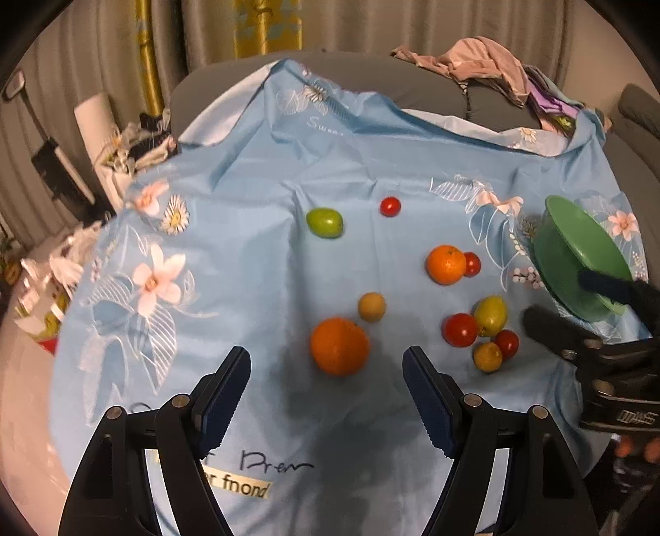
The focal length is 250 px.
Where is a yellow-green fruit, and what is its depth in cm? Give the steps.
Pixel: (372, 306)
Opposite edges: (372, 292), (372, 322)
Size in the image = 322 - 292 = 30 px
Physical size: about 2.6 cm
Distance = focal length * physical size / size in the image = 250 * 2.6 / 30 = 21.7 cm
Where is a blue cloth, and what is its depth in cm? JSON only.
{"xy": [345, 454], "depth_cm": 14.8}
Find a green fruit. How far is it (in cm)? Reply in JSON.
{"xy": [326, 222], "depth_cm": 27.2}
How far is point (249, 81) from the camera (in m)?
0.404
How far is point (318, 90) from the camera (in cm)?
42.7
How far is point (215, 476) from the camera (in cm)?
13.3
